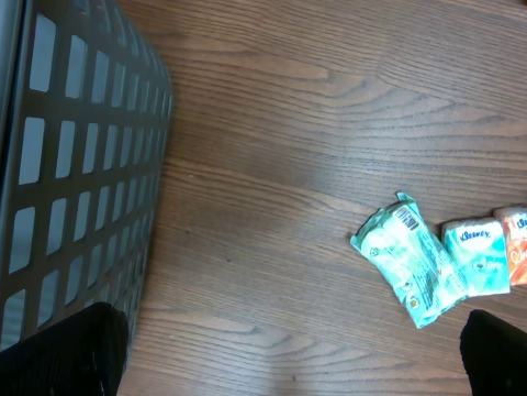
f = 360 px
[request] If this photo were printed across a two-page spread, which page would the teal foil packet at pixel (395, 241) be on, right or left? Answer in JSON.
[reply] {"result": "right"}
[request] Suppose the image is cut down the middle and the two halves trade places. Would the teal foil packet at pixel (395, 241) then sit in the right-hand half? Answer in JSON.
[reply] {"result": "no"}
